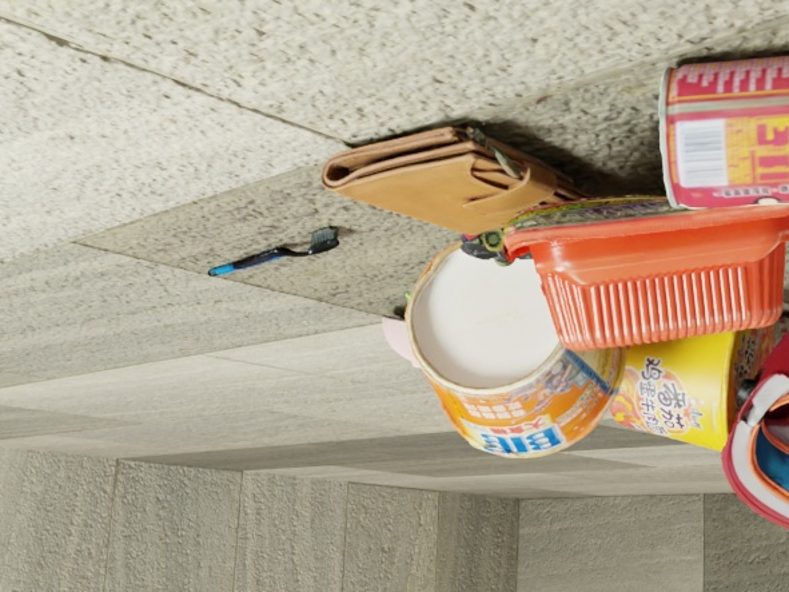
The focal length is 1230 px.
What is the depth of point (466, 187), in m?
0.685
